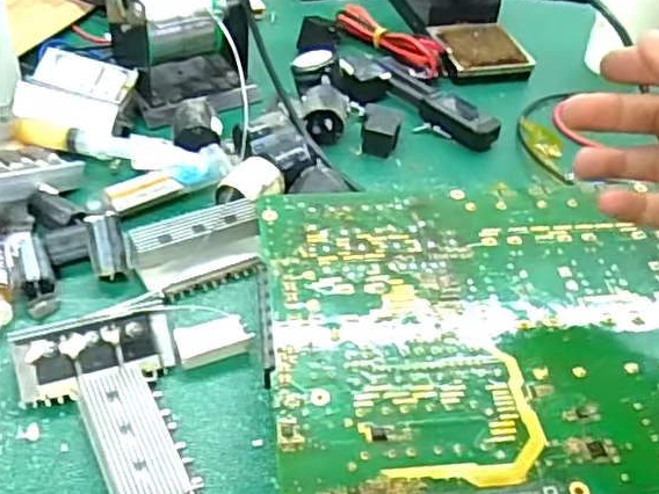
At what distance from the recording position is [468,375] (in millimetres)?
321

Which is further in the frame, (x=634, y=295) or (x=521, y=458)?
(x=634, y=295)

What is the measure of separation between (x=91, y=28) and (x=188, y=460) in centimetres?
41.3

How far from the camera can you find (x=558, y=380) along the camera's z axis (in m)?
0.322

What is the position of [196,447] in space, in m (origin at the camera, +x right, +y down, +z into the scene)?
(-0.059, 0.089, 0.325)

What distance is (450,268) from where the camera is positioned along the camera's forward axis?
14.72 inches

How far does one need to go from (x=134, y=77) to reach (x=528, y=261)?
28.9 cm

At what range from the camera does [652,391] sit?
1.046 ft

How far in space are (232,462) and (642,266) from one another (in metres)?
0.229

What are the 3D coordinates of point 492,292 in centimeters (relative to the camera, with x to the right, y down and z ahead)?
(8.0, 2.3, 36.1)

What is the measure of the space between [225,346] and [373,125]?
0.208 meters

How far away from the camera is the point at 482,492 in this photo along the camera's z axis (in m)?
0.280

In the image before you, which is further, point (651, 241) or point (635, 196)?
point (651, 241)

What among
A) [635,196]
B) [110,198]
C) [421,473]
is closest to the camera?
[421,473]

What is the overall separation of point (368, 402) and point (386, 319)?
0.162 ft

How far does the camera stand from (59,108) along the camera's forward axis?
467mm

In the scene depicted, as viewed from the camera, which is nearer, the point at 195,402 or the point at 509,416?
the point at 509,416

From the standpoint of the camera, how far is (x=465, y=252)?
15.09 inches

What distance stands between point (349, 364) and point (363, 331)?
2.1 cm

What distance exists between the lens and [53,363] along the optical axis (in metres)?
0.332

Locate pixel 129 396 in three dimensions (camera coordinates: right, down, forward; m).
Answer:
(-0.089, 0.066, 0.324)

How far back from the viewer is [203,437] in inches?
13.00

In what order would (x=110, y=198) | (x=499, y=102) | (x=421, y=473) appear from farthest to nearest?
(x=499, y=102) > (x=110, y=198) > (x=421, y=473)
